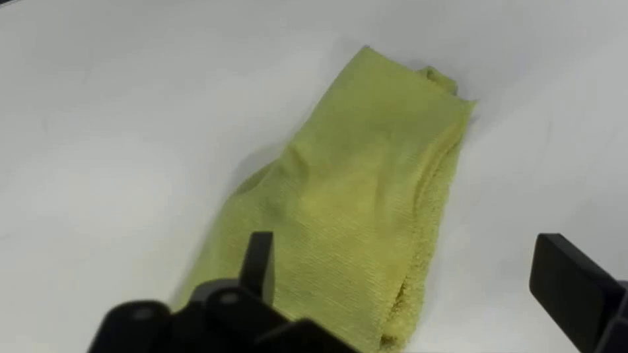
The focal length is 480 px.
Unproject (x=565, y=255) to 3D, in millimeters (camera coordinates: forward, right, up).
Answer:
(141, 73, -23)

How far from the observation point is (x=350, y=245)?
0.267 m

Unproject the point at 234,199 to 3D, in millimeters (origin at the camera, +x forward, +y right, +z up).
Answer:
(283, -47, -14)

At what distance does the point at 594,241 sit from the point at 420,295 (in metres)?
0.099

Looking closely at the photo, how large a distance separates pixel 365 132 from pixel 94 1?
0.582 ft

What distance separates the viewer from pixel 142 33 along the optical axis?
0.285m

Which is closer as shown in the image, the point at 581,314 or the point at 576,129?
the point at 581,314

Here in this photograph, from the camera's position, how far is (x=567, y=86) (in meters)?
0.262

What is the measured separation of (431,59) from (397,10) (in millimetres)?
33

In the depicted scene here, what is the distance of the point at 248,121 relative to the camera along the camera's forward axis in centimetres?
28.2

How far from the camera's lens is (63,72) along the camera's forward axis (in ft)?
0.959

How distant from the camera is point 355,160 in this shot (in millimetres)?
265

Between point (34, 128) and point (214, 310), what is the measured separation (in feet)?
0.805

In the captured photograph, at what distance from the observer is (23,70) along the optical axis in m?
0.295

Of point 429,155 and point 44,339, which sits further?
point 44,339

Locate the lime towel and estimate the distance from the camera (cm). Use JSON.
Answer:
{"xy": [345, 219], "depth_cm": 26.6}

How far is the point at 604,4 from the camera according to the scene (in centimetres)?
25.7
